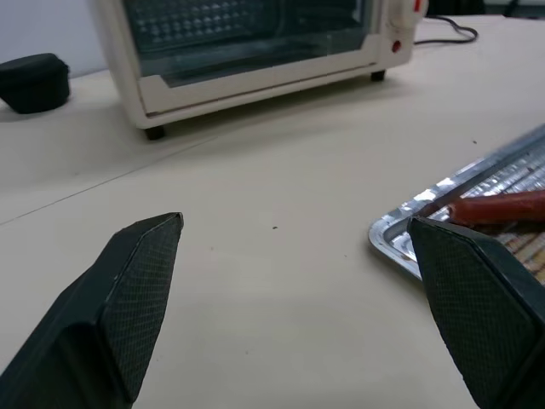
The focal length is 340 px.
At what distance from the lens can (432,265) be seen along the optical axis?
0.089 meters

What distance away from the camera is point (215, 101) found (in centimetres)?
31.6

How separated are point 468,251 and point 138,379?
7.6 cm

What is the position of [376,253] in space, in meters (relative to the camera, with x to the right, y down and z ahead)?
(0.059, 0.026, 0.182)

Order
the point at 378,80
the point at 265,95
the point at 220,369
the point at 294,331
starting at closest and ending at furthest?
the point at 220,369 < the point at 294,331 < the point at 265,95 < the point at 378,80

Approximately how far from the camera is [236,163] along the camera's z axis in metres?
0.285

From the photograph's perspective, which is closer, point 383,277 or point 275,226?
point 383,277

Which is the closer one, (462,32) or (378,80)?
(378,80)

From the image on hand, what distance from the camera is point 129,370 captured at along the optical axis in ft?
0.218

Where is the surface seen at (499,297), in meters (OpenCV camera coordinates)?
(0.044, 0.018, 0.063)

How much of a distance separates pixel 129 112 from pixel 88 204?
0.105 metres

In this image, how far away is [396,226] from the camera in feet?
0.610

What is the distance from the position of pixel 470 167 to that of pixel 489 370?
7.58 inches

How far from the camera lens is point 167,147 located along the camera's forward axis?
1.053 ft

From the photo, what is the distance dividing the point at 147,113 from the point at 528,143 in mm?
308

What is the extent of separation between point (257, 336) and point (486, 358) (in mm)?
95

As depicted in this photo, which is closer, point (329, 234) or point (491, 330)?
point (491, 330)

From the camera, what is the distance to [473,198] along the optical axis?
189 millimetres

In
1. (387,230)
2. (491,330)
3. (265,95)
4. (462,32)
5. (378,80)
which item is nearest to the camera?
(491,330)

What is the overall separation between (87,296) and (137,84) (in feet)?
0.874

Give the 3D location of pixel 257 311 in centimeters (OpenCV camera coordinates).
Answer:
(-0.5, 5.0, 15.7)

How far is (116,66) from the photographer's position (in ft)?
0.936

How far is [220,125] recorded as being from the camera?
0.353 metres
